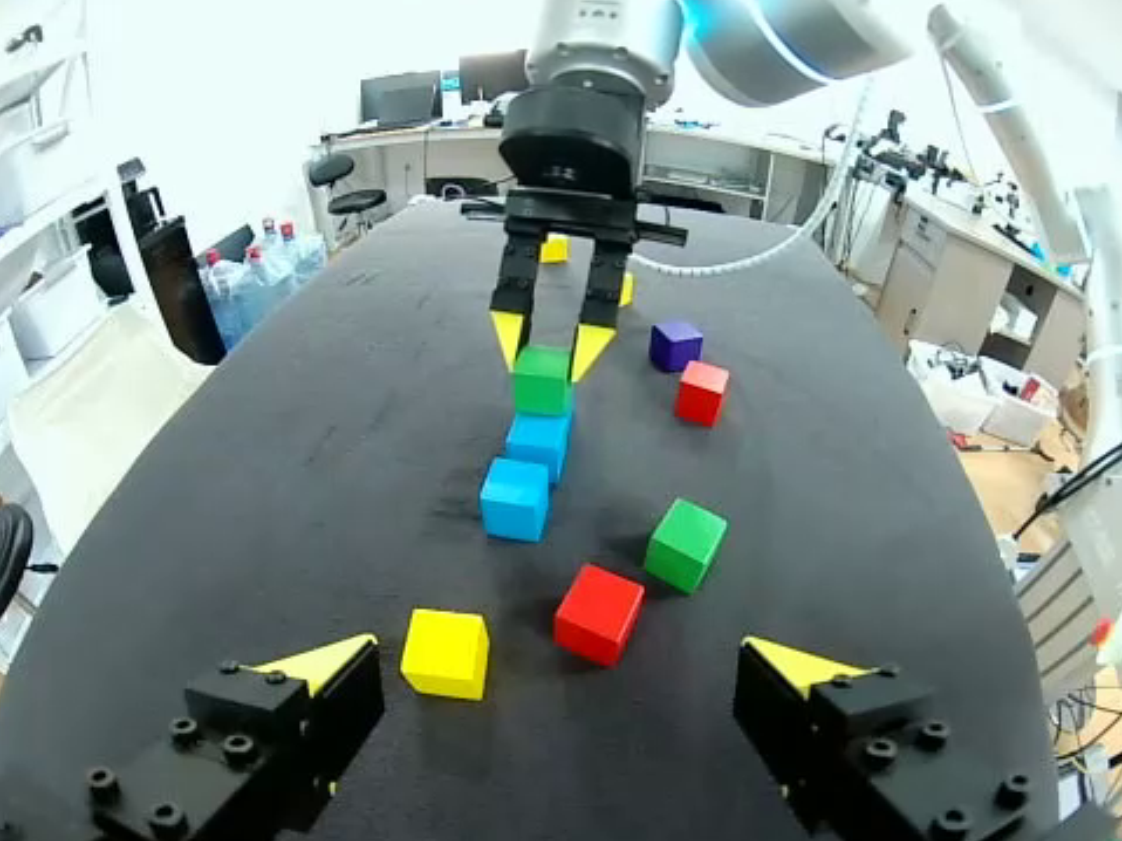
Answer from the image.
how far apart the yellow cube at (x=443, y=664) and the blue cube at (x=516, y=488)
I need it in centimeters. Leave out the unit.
10.0
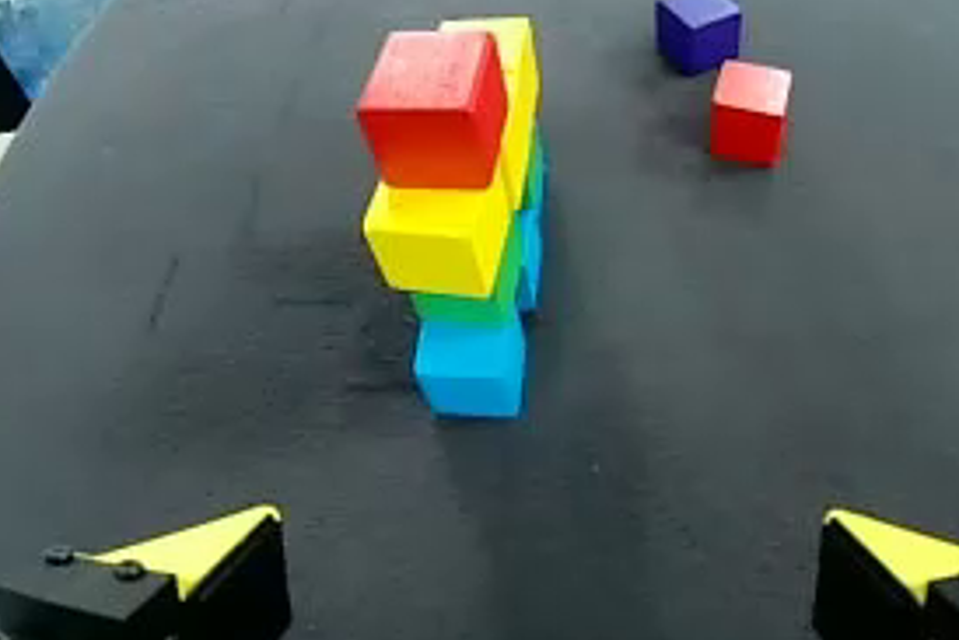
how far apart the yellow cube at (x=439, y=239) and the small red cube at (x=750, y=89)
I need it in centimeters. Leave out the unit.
16.7
